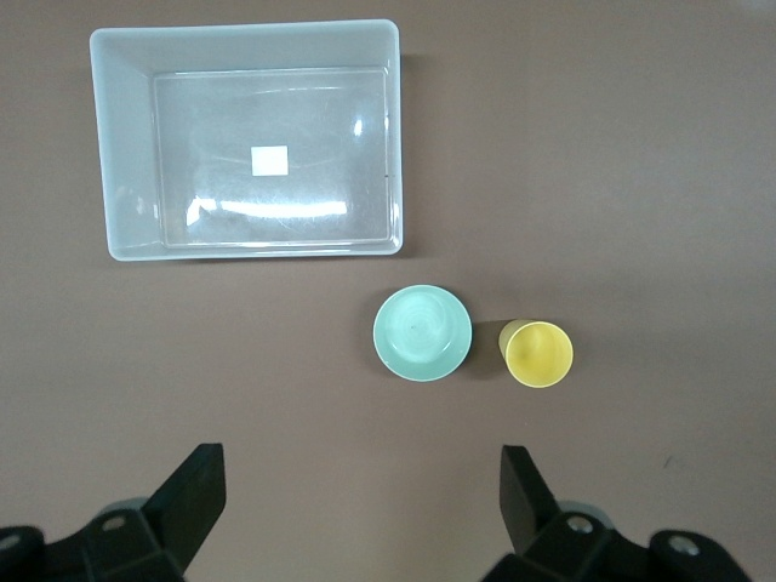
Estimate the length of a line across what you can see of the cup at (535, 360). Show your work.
True size ~ 7.6 cm
Edge pixels: (535, 321), (535, 387)
Size in pixels = 387 - 321 = 66 px
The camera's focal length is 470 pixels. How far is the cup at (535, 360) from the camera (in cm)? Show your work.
Depth = focal length * true size / size in pixels = 470 * 7.6 / 66 = 54.1 cm
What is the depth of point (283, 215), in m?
0.600
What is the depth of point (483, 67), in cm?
58.0
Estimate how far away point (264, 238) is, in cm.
60.3
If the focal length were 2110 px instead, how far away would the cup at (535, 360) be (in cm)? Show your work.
Depth = focal length * true size / size in pixels = 2110 * 7.6 / 66 = 243.0 cm
